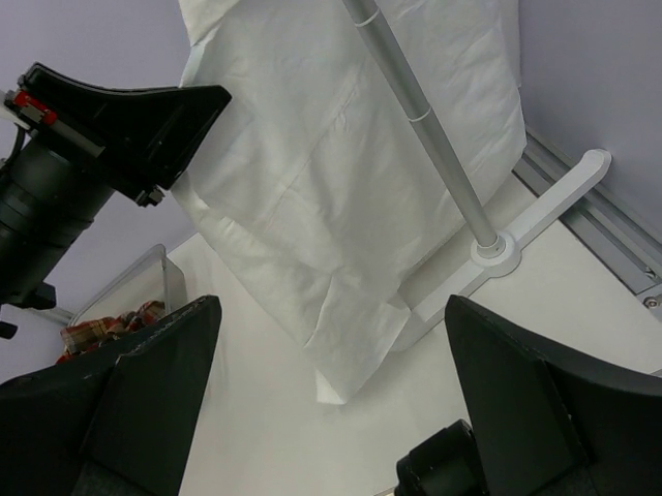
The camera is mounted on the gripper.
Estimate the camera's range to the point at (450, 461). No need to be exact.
30 cm, roughly.
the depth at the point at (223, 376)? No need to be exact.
I'd estimate 68 cm.
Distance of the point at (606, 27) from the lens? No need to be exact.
I'd estimate 38 cm.
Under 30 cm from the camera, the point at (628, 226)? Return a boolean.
false
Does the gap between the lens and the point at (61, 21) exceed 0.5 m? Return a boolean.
true
